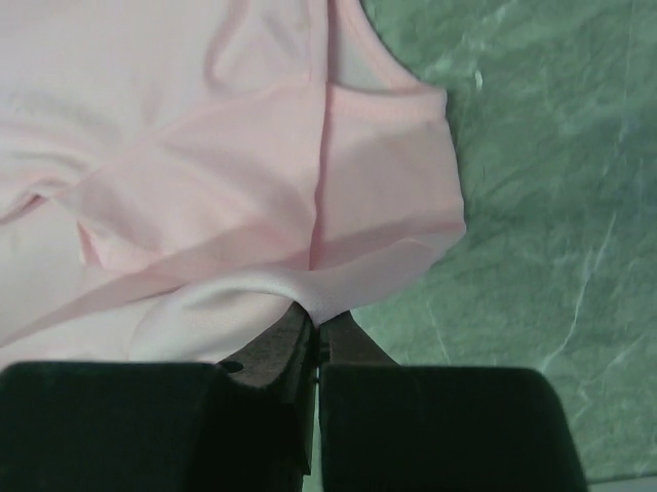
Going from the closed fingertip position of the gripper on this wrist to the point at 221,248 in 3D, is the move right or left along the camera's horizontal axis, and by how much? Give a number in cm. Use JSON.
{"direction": "left", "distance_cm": 6.7}

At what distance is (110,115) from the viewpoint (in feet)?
0.807

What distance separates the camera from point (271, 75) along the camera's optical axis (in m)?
0.224

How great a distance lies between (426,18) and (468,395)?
8.54 inches

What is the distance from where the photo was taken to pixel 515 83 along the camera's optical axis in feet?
0.670

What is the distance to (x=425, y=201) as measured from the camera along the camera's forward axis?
22.5 centimetres

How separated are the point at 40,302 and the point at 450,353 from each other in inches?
11.14

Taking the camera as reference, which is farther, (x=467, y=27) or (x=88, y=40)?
(x=88, y=40)

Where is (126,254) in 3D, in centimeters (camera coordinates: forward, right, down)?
(26.5, -13.8, 0.7)

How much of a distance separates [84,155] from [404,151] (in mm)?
200

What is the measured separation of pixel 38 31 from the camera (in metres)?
0.241

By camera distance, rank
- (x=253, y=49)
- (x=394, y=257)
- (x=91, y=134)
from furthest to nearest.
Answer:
(x=91, y=134), (x=253, y=49), (x=394, y=257)

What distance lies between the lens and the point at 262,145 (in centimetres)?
23.4

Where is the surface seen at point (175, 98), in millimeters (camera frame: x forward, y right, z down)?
(237, -95, -86)

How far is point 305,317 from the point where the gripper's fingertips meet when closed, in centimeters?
4.2

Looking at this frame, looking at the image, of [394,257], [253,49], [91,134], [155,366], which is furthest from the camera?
[91,134]

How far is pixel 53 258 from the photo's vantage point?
274 mm

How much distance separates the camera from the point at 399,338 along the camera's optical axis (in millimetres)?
246

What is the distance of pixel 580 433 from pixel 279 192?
23.1cm

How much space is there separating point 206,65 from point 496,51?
0.515 ft

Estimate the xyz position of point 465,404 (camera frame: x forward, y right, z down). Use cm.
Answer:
(3.1, 1.0, 1.2)

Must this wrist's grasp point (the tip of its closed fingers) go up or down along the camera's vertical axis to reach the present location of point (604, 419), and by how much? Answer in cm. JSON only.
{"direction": "down", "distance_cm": 8.5}

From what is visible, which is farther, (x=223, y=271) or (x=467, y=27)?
(x=223, y=271)

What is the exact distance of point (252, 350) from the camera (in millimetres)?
85

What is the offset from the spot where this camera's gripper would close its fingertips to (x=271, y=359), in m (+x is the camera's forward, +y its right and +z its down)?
(-0.069, -0.008, 0.004)

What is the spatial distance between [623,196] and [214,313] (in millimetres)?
211
